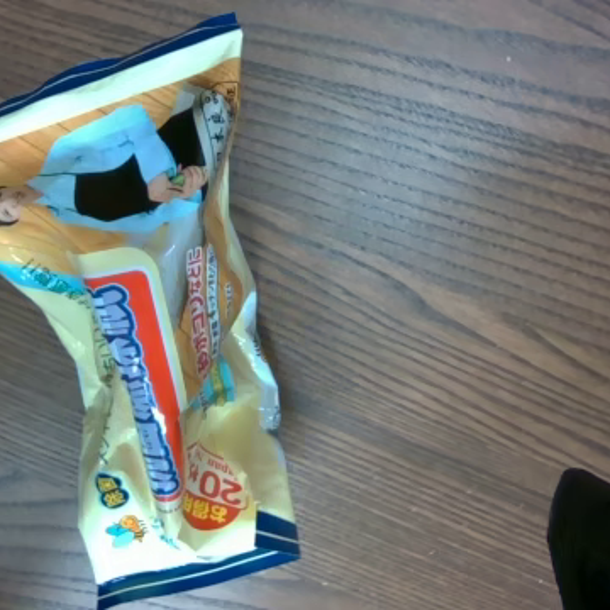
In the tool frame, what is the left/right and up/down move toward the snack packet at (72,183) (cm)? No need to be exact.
6 cm to the left and 3 cm up.
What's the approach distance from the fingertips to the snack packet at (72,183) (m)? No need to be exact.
About 0.10 m.
